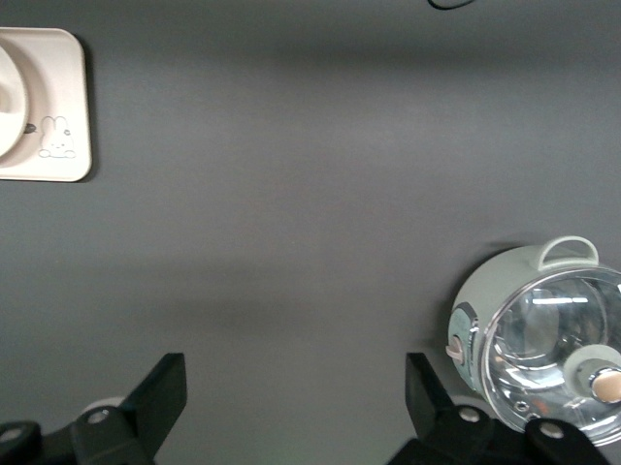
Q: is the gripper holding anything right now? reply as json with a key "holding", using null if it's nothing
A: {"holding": null}
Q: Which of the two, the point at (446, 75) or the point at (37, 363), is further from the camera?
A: the point at (37, 363)
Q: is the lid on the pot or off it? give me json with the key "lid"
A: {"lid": "on"}
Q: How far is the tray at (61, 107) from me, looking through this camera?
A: 56.9 centimeters
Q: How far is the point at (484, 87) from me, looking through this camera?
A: 53.7 centimeters
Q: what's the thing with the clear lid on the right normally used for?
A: cooking food
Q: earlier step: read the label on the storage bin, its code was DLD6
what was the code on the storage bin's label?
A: the code on the storage bin's label was DLD6.
